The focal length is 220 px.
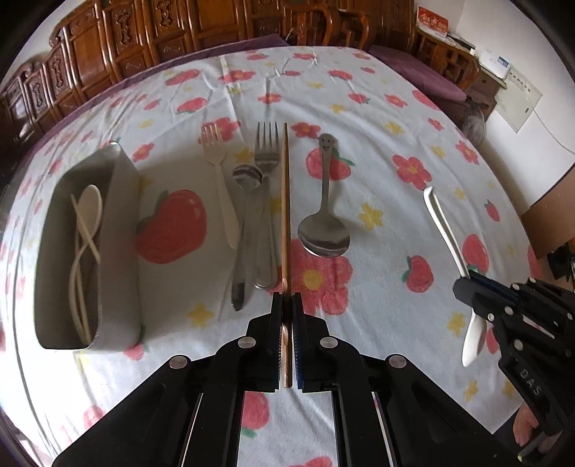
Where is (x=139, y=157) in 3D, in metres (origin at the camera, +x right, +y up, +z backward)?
(-0.194, 0.116, -0.228)

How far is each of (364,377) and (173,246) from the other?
18.1cm

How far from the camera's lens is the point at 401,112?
27.9 cm

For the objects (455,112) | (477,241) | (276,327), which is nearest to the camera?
(276,327)

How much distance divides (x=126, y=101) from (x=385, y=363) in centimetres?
57.7

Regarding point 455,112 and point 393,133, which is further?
point 455,112

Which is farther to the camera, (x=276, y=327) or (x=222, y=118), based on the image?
(x=222, y=118)

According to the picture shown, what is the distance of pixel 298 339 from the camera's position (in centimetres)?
8.3

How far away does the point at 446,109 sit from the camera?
680 millimetres

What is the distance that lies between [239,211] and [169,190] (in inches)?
3.42

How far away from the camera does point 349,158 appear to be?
8.86 inches

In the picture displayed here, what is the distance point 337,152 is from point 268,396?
0.804ft

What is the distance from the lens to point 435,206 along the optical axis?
0.130 m

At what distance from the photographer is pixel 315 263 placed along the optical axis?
177 millimetres

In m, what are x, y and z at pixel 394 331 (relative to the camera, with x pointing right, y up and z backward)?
(0.087, -0.071, -0.155)

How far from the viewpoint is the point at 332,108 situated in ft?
0.875

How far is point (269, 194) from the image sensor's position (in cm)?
20.3
